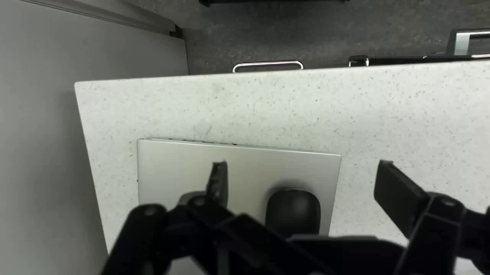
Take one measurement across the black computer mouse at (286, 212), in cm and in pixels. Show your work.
Physical size ≈ 6.2 cm
Opposite edges: (265, 212), (320, 212)
Size in pixels = 320 − 265 = 55 px
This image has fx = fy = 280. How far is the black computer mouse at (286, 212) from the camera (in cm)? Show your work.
Distance = focal length × physical size / size in pixels = 280 × 6.2 / 55 = 31.6 cm
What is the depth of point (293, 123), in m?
0.330
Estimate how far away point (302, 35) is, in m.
1.122
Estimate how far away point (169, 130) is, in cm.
34.8
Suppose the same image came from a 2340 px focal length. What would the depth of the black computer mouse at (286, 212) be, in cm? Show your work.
Distance = focal length × physical size / size in pixels = 2340 × 6.2 / 55 = 263.8 cm
